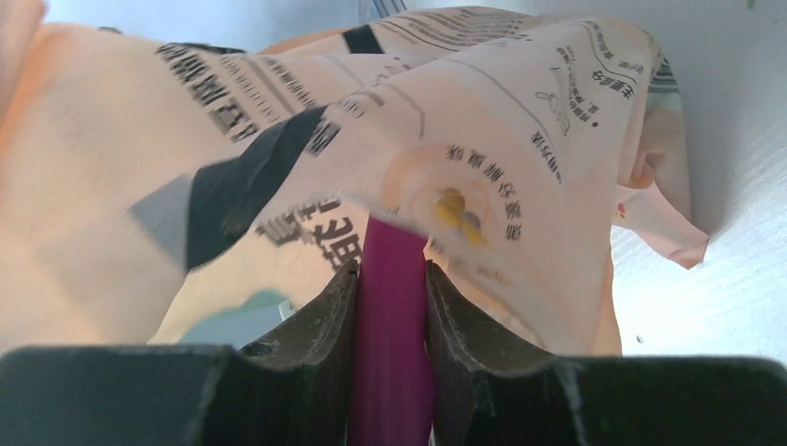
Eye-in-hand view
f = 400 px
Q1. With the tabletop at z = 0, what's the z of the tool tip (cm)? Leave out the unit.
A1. 16.8

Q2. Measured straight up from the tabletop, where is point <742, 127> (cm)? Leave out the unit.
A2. 0.0

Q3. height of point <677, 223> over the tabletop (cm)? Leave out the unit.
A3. 1.8

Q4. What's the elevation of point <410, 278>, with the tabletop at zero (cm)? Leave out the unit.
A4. 17.1

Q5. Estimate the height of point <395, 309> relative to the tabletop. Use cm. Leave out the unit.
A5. 17.9

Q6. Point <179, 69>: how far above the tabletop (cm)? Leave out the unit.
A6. 23.1

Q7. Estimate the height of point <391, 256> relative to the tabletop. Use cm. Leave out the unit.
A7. 17.3

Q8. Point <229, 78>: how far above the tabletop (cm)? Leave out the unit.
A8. 21.2

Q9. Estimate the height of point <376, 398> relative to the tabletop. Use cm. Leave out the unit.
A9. 19.0

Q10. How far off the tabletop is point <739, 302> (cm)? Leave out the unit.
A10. 0.0

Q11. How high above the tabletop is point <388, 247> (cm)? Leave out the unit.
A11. 17.2

